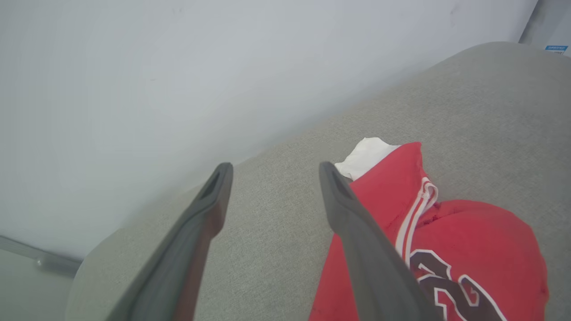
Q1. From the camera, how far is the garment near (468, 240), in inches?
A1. About 8.1 inches

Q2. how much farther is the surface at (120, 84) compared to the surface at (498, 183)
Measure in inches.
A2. About 5.1 inches

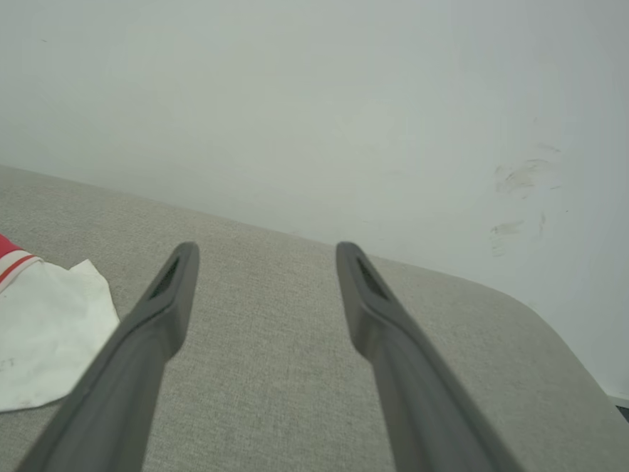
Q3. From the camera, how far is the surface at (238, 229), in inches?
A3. About 17.3 inches

